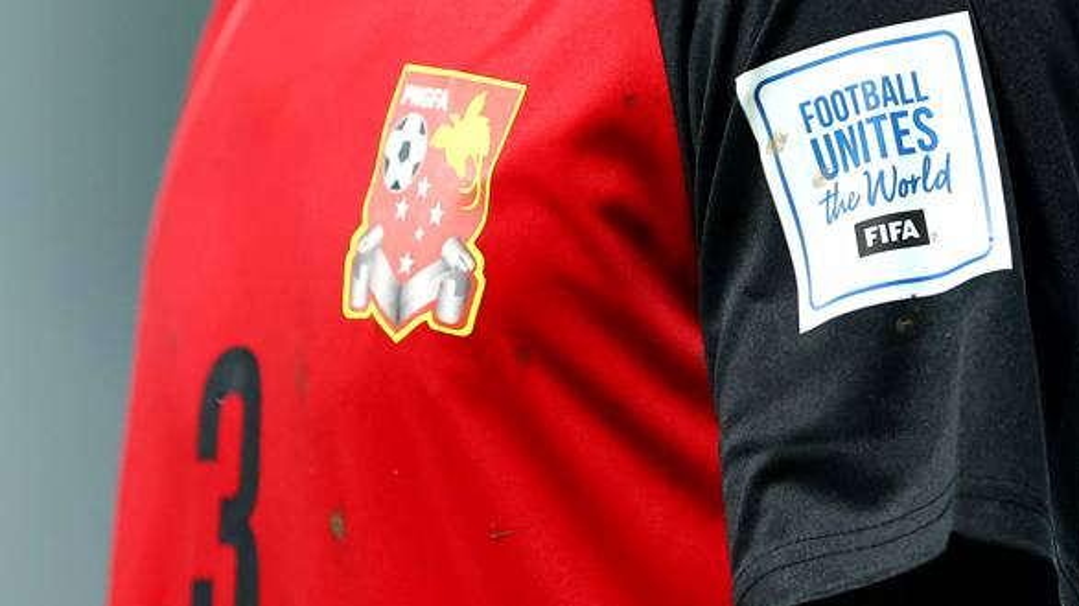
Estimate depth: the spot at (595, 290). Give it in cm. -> about 85.4 cm
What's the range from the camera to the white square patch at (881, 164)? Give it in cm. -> about 78.3 cm
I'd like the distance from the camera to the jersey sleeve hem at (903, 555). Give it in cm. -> about 74.6 cm
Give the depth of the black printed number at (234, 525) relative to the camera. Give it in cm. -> about 96.4 cm
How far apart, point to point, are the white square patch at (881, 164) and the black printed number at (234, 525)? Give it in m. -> about 0.300 m
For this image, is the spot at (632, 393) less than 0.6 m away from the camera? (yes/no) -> no
